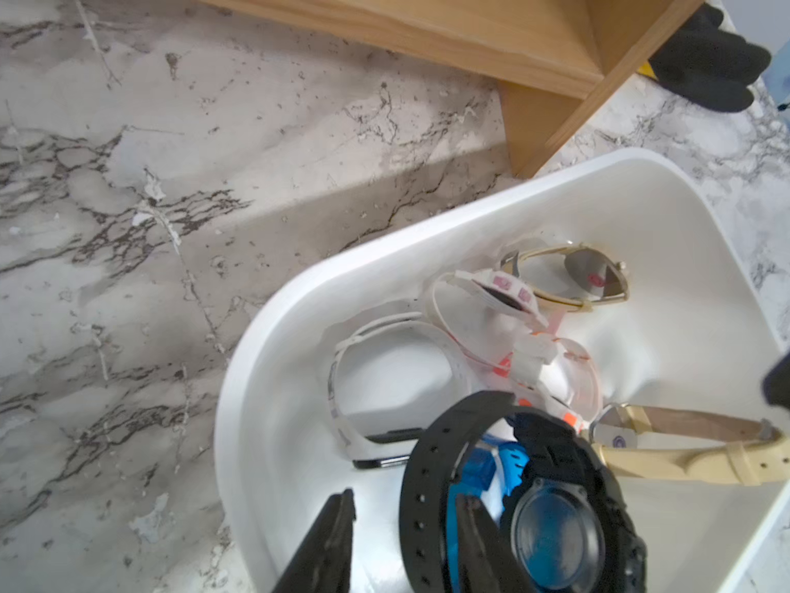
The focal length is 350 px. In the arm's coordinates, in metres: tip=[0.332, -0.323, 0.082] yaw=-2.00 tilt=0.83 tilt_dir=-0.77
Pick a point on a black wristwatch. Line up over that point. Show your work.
Black wristwatch: pixel (569, 496)
Spot straight below the gripper: (353, 480)
Gap right in the image: about 0.067 m
Gap up in the image: about -0.001 m
Image right, in the arm's axes = (cos(yaw), sin(yaw)) = (cos(-2.00), sin(-2.00)) = (-0.416, -0.909)
Image up, in the arm's axes = (-sin(yaw), cos(yaw)) = (0.909, -0.416)
Move = gap right * image right + gap up * image up = 0.067 * (-0.416, -0.909) + (-0.001) * (0.909, -0.416) = (-0.029, -0.060) m
New position = tip + move = (0.332, -0.323) + (-0.029, -0.060) = (0.303, -0.383) m
Distance to move = sqrt((-0.029)^2 + (-0.060)^2) = 0.067 m
Lined up to begin with (within 0.02 m)? 0.067 >= 0.02, so no
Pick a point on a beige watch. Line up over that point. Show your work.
Beige watch: pixel (758, 457)
Spot straight below the gripper: (353, 480)
Gap right in the image: about 0.146 m
Gap up in the image: about 0.010 m
Image right, in the arm's axes = (cos(yaw), sin(yaw)) = (cos(-2.00), sin(-2.00)) = (-0.416, -0.909)
Image up, in the arm's axes = (-sin(yaw), cos(yaw)) = (0.909, -0.416)
Move = gap right * image right + gap up * image up = 0.146 * (-0.416, -0.909) + 0.010 * (0.909, -0.416) = (-0.052, -0.137) m
New position = tip + move = (0.332, -0.323) + (-0.052, -0.137) = (0.280, -0.460) m
Distance to move = sqrt((-0.052)^2 + (-0.137)^2) = 0.147 m
Lined up to begin with (within 0.02 m)? 0.147 >= 0.02, so no
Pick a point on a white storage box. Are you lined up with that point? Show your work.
White storage box: pixel (686, 348)
Spot straight below the gripper: (353, 480)
Gap right in the image: about 0.195 m
Gap up in the image: about 0.063 m
Image right, in the arm's axes = (cos(yaw), sin(yaw)) = (cos(-2.00), sin(-2.00)) = (-0.416, -0.909)
Image up, in the arm's axes = (-sin(yaw), cos(yaw)) = (0.909, -0.416)
Move = gap right * image right + gap up * image up = 0.195 * (-0.416, -0.909) + 0.063 * (0.909, -0.416) = (-0.024, -0.203) m
New position = tip + move = (0.332, -0.323) + (-0.024, -0.203) = (0.308, -0.526) m
Distance to move = sqrt((-0.024)^2 + (-0.203)^2) = 0.204 m
Lined up (within 0.02 m)? 0.204 >= 0.02, so no
